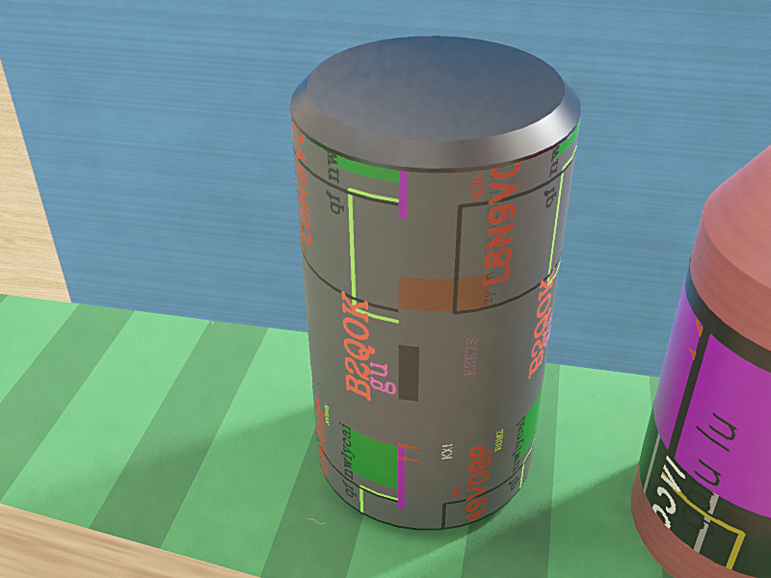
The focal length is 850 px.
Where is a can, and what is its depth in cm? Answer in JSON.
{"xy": [431, 268], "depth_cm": 18.2}
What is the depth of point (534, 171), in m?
0.175
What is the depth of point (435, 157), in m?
0.168
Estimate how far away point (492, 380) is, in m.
0.206
